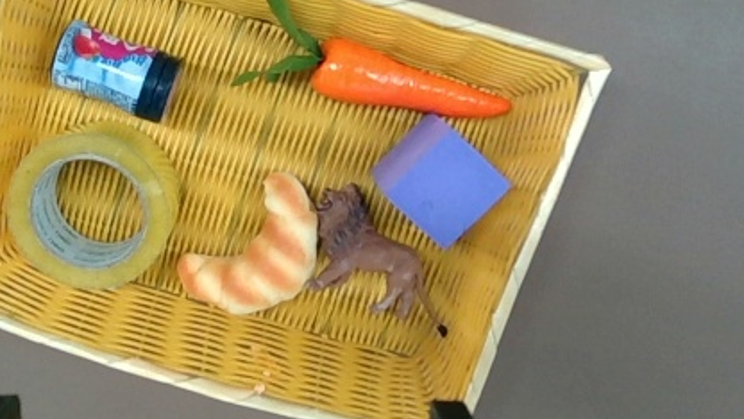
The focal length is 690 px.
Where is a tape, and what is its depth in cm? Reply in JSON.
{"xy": [88, 264], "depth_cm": 48.3}
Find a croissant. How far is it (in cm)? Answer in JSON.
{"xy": [260, 278], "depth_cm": 49.4}
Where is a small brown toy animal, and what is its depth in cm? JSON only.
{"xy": [355, 246], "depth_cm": 49.3}
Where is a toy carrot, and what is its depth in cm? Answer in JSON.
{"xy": [355, 72], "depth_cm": 46.4}
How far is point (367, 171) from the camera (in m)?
0.512
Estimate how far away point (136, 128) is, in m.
0.507
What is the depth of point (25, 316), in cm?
48.7
